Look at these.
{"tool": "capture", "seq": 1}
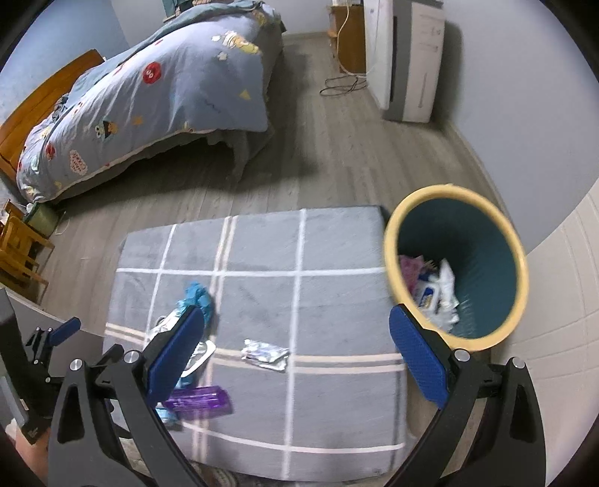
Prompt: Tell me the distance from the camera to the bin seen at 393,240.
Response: 28.3 cm

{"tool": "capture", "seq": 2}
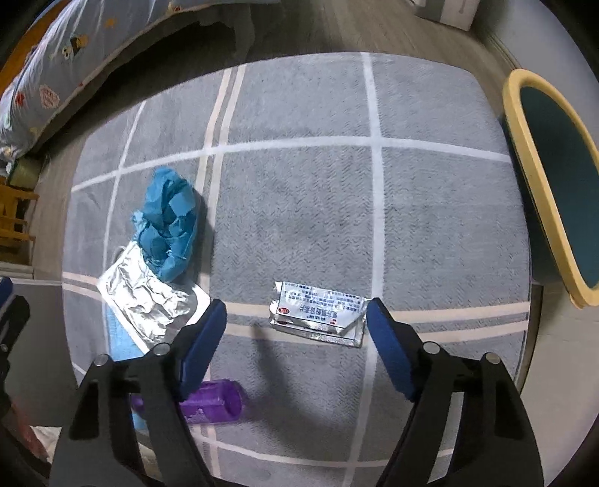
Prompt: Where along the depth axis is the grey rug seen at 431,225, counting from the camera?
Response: 13.0 cm

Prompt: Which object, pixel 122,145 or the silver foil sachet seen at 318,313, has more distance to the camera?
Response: Pixel 122,145

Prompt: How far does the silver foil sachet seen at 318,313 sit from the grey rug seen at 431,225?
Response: 9.0 cm

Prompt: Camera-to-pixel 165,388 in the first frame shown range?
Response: 6.3 cm

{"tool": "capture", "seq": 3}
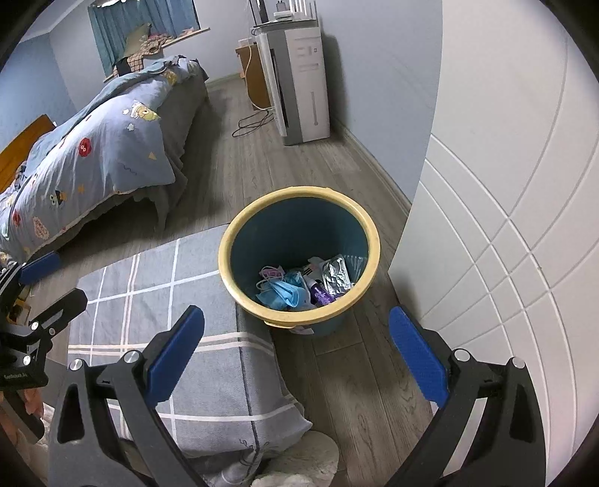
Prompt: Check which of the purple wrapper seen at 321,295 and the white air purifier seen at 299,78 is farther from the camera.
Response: The white air purifier

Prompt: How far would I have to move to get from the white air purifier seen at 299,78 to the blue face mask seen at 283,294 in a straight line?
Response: 85.7 cm

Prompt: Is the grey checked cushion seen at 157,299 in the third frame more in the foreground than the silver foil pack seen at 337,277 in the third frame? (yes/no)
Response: Yes

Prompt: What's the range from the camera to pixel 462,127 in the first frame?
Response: 62.9 cm

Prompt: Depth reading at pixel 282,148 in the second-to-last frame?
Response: 15.4 cm

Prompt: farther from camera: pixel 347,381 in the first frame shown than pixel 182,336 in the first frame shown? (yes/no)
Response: Yes

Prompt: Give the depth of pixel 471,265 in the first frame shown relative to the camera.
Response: 36.9 cm

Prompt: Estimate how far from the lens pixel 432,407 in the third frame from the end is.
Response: 35.8 cm

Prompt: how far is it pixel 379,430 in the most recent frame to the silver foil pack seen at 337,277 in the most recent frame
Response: 37.8 cm

